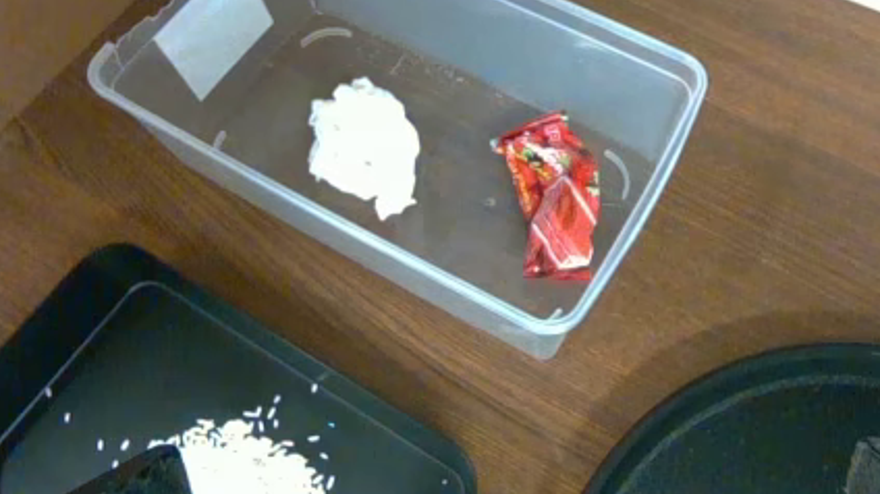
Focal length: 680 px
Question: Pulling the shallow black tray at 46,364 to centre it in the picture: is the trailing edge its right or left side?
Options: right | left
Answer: left

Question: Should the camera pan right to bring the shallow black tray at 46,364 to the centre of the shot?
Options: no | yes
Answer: no

